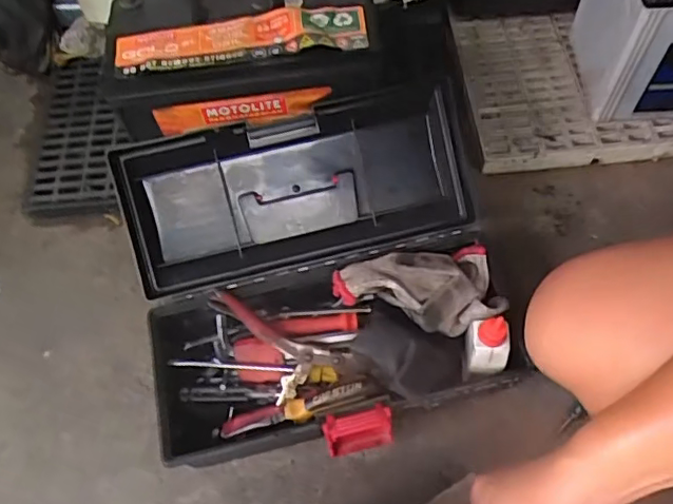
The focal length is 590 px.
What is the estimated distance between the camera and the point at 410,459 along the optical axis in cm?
64.0

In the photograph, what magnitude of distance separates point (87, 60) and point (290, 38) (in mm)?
465

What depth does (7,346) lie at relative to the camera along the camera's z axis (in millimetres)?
731

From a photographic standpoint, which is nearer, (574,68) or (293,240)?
(293,240)

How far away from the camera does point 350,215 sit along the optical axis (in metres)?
0.693

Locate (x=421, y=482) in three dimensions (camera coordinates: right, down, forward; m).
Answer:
(0.091, 0.248, 0.636)

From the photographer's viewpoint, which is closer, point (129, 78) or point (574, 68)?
point (129, 78)

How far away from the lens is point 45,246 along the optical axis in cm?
80.1

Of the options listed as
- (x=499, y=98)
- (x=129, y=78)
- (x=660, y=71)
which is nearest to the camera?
(x=129, y=78)

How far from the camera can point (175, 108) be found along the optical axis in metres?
0.660

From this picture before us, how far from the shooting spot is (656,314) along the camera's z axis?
0.430 metres

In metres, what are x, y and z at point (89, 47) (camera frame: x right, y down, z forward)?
(-0.378, -0.312, 0.902)

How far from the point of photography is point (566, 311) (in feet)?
1.509

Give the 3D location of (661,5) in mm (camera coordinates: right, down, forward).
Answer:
(335, -254, 609)

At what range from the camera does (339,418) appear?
1.879ft

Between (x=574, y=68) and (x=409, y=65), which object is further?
(x=574, y=68)

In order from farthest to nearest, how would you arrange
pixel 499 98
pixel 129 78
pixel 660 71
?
pixel 499 98 > pixel 660 71 > pixel 129 78

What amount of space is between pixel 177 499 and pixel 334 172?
0.404m

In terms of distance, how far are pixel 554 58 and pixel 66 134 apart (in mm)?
722

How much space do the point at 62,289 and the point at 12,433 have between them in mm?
183

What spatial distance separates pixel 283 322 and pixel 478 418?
9.46 inches

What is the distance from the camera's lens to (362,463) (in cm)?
63.6

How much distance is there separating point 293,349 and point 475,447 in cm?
22.9
